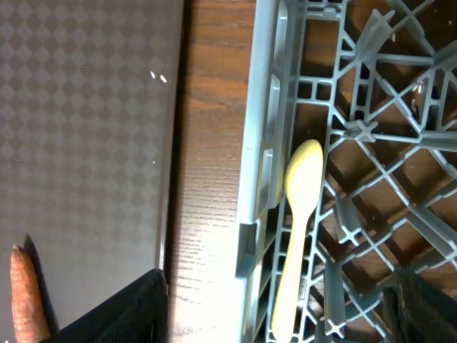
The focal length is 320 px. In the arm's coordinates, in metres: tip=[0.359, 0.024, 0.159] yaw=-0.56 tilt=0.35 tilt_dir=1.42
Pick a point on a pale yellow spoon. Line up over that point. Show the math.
Pale yellow spoon: at (305, 170)
Where the gripper would land: (300, 208)
Error right in the picture: about 0.003 m
Error up in the picture: about 0.027 m
Picture right, in the arm's axes = (cos(yaw), sin(yaw)) = (cos(-0.56), sin(-0.56)) = (0.847, -0.531)
Picture up, in the arm's axes = (-sin(yaw), cos(yaw)) = (0.531, 0.847)
Move = error right * picture right + error up * picture up = 0.003 * (0.847, -0.531) + 0.027 * (0.531, 0.847) = (0.017, 0.021) m
Goal = tip + move = (0.359, 0.024) + (0.017, 0.021) = (0.376, 0.045) m
Distance to move = sqrt(0.017^2 + 0.021^2) = 0.027 m
Lined up before the move (within 0.02 m)? 0.027 >= 0.02, so no
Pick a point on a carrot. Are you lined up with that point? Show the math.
Carrot: at (31, 331)
Where the gripper would land: (300, 208)
Error right in the picture: about -0.250 m
Error up in the picture: about -0.133 m
Picture right, in the arm's axes = (cos(yaw), sin(yaw)) = (cos(-0.56), sin(-0.56)) = (0.847, -0.531)
Picture up, in the arm's axes = (-sin(yaw), cos(yaw)) = (0.531, 0.847)
Move = error right * picture right + error up * picture up = -0.250 * (0.847, -0.531) + (-0.133) * (0.531, 0.847) = (-0.282, 0.020) m
Goal = tip + move = (0.359, 0.024) + (-0.282, 0.020) = (0.077, 0.044) m
Distance to move = sqrt((-0.282)^2 + 0.020^2) = 0.283 m
Lined up (within 0.02 m)? 0.283 >= 0.02, so no
